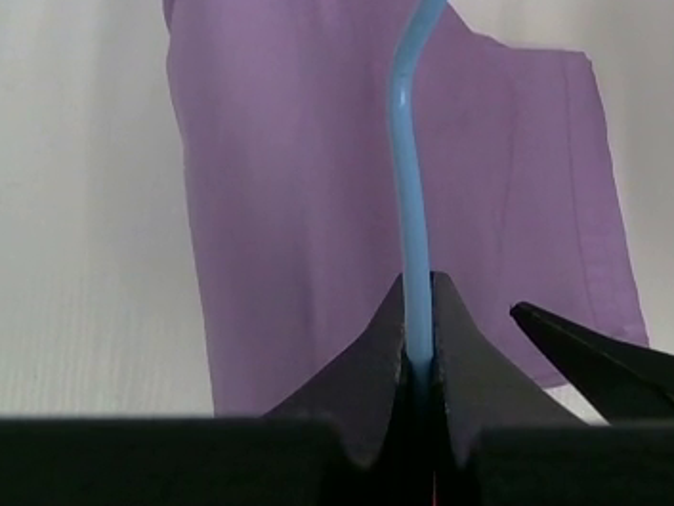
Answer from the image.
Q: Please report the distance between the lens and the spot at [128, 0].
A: 0.433 metres.
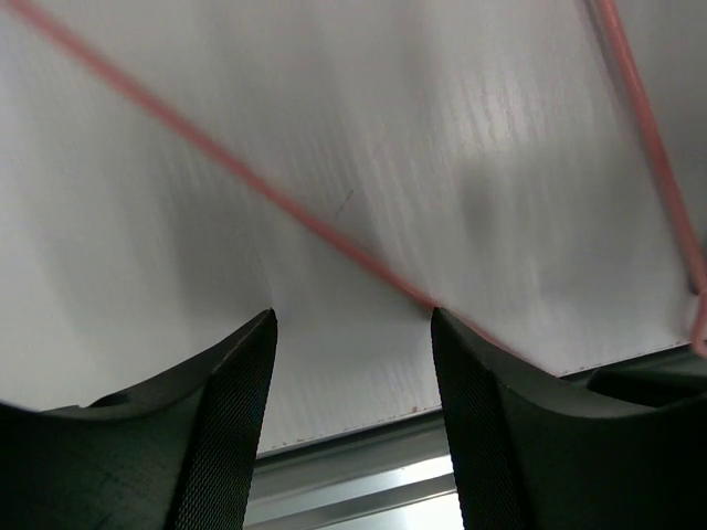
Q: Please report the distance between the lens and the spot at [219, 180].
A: 0.139 metres.
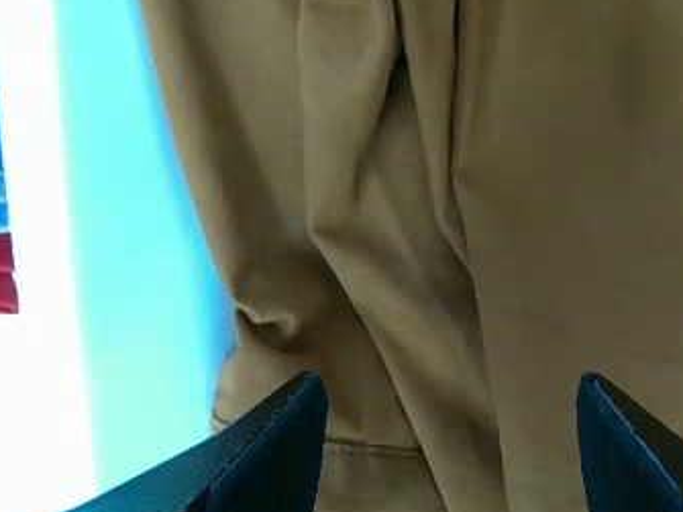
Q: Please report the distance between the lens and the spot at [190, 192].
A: 0.183 metres.
